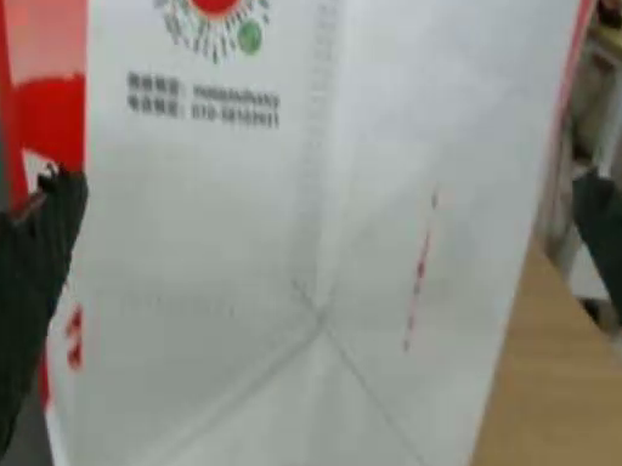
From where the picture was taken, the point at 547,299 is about 52 cm away.
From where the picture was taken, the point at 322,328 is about 26 cm away.
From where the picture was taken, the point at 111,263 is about 23 cm away.
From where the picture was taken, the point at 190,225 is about 23 cm away.
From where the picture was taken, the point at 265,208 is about 24 cm away.
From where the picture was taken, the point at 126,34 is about 21 cm away.
